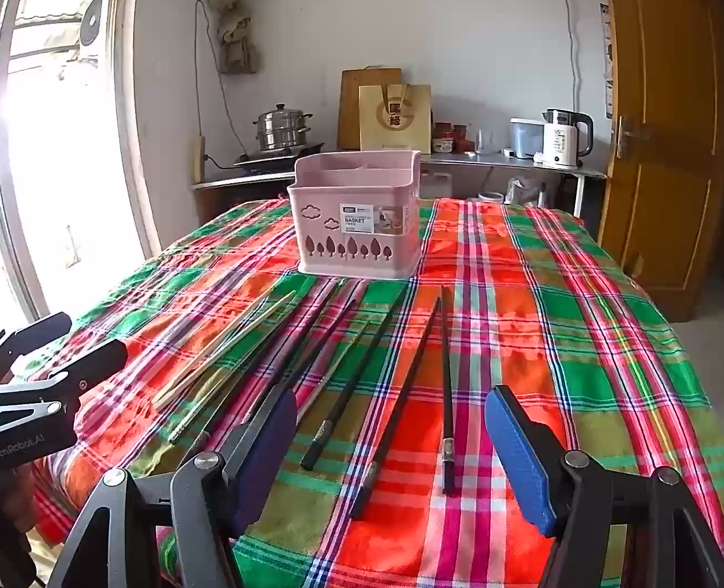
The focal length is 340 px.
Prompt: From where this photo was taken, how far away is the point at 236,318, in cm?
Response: About 34.0 centimetres from the camera.

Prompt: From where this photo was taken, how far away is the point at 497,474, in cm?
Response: About 16.9 centimetres from the camera.

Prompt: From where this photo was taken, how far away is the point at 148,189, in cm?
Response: About 123.9 centimetres from the camera.

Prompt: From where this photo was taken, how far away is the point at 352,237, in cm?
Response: About 38.9 centimetres from the camera.

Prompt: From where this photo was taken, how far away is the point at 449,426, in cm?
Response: About 20.6 centimetres from the camera.

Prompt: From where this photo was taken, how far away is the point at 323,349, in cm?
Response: About 29.2 centimetres from the camera.

